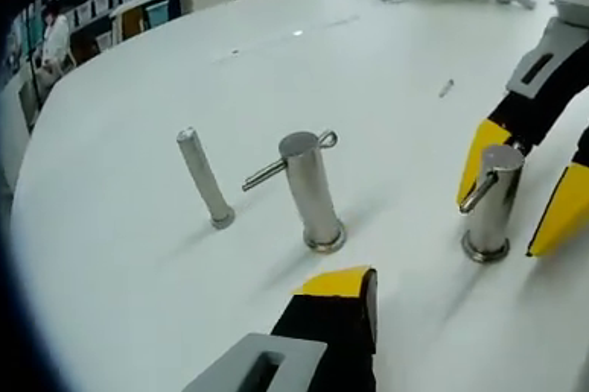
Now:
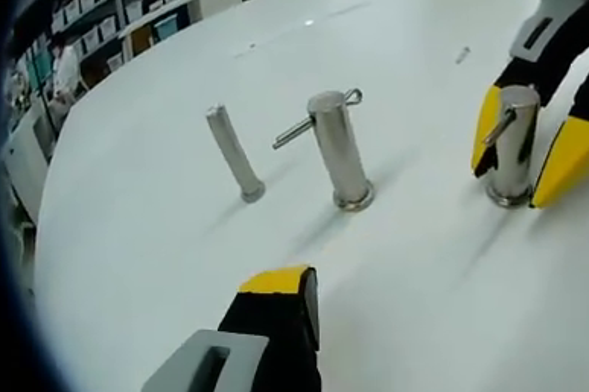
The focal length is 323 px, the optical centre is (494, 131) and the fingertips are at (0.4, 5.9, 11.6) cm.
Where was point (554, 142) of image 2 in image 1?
[556, 189]
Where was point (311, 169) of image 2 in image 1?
[282, 201]
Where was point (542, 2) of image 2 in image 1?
[544, 36]
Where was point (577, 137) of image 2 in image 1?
[581, 185]
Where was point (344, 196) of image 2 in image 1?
[315, 237]
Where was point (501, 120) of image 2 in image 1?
[484, 182]
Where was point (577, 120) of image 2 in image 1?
[581, 167]
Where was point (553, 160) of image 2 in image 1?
[554, 207]
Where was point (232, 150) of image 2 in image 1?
[202, 173]
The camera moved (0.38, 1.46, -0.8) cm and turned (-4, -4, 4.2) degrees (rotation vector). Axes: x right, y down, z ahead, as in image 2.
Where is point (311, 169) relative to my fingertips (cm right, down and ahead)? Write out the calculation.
In image 1: (282, 201)
Lens distortion: too large to triangulate
Depth ≈ 18.6 cm
Right of the camera ≈ -12.1 cm
Down from the camera ≈ 2.5 cm
From the fingertips = (right, down, depth) - fingertips = (-12.1, 2.5, 18.6) - (0.4, 5.9, 11.6) = (-12.5, -3.4, 7.0) cm
Between the fingers? no
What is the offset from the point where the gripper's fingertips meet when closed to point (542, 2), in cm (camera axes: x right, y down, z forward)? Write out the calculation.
In image 1: (544, 36)
Lens distortion: too large to triangulate
Depth ≈ 19.1 cm
Right of the camera ≈ 3.0 cm
Down from the camera ≈ -8.2 cm
From the fingertips = (right, down, depth) - fingertips = (3.0, -8.2, 19.1) - (0.4, 5.9, 11.6) = (2.6, -14.1, 7.5) cm
Between the fingers? no
